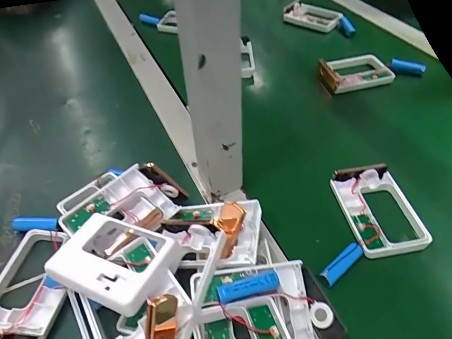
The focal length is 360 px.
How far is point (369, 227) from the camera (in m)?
0.35
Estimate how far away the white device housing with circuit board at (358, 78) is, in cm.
53.9
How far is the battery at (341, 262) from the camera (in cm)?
32.9
